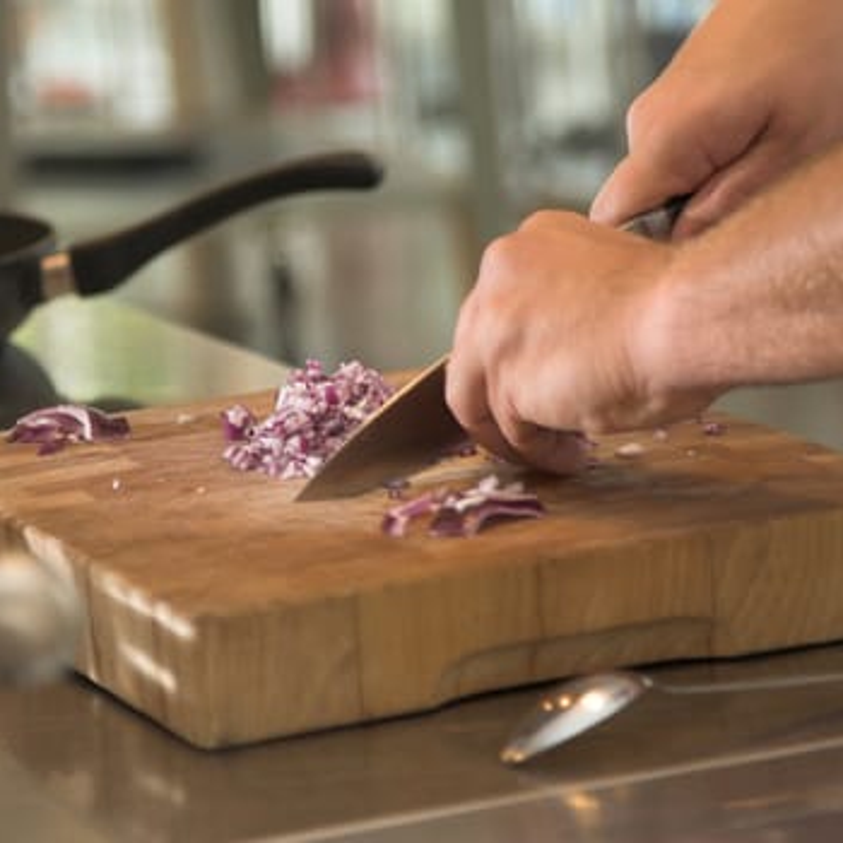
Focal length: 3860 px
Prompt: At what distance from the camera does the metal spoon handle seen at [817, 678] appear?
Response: 1.40m

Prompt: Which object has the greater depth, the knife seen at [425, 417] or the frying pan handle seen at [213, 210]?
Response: the frying pan handle

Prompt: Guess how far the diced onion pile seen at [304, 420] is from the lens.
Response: 1.56m

